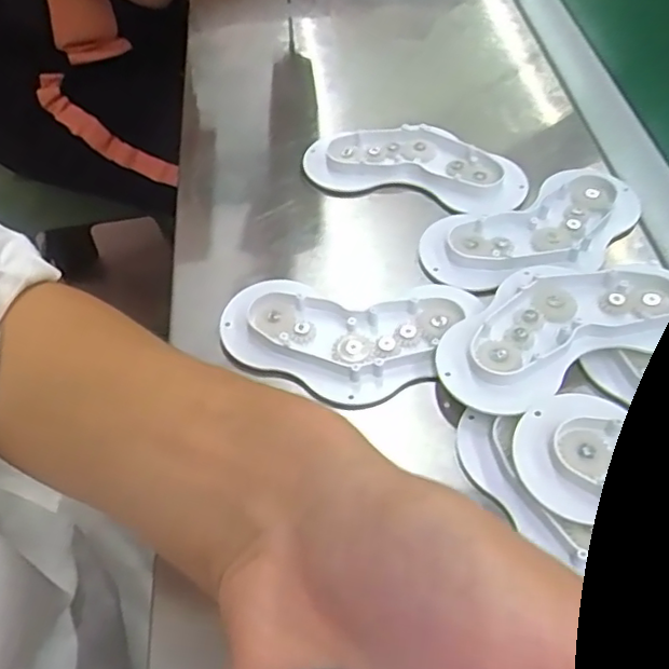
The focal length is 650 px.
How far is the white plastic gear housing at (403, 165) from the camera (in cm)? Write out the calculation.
Endpoints: (308, 147), (528, 182)
Real size ~ 15.3 cm
Apparent size = sqrt((528 - 308)**2 + (182 - 147)**2) = 223 px
Distance from the camera = focal length * real size / apparent size = 650 * 15.3 / 223 = 44.6 cm
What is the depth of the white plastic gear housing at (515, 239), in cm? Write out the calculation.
Endpoints: (418, 253), (640, 209)
Real size ~ 14.2 cm
Apparent size = sqrt((640 - 418)**2 + (253 - 209)**2) = 226 px
Distance from the camera = focal length * real size / apparent size = 650 * 14.2 / 226 = 40.8 cm
